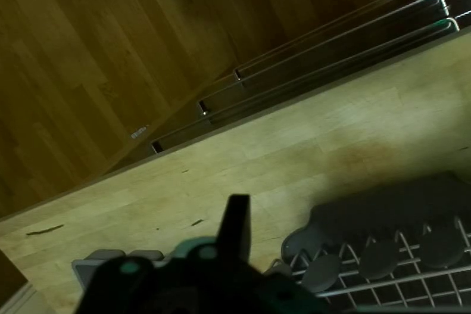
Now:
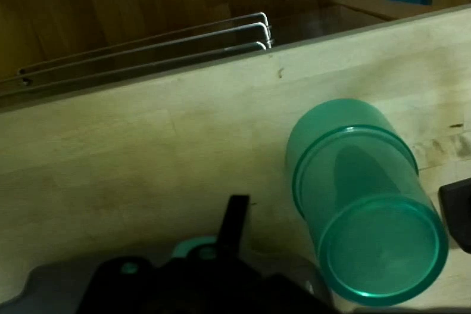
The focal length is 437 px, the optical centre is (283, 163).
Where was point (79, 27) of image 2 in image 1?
[260, 22]
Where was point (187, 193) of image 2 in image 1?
[413, 145]
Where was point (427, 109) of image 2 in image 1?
out of view
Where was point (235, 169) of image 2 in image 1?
[449, 123]
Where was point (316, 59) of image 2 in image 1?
out of view
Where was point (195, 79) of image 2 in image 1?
[414, 62]
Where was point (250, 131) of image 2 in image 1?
[459, 93]
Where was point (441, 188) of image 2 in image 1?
out of view
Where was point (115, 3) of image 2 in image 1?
out of view
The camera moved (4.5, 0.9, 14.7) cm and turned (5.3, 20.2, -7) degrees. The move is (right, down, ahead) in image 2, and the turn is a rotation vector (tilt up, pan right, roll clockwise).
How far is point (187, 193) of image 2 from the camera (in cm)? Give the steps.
Match in image 1: (413, 145)
Lens distortion: small
With the camera's turn undone = (413, 145) rotated by (-5.3, -20.2, 7) degrees = (254, 192)
Disparity in x = 254 - 187 = 67 px
Pixels from centre = 254 - 283 = -29 px
Depth = (focal length * move right - pixels from centre * move ahead) / disparity = (437 * 4.5 - (-29) * 14.7) / 67 = (1966.5 - (-426.3)) / 67 = 2392.8 / 67 = 35.7 cm
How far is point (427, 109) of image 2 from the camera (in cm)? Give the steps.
Match in image 1: out of view, so can't triangulate
Depth by eye ≈ 33.3 cm
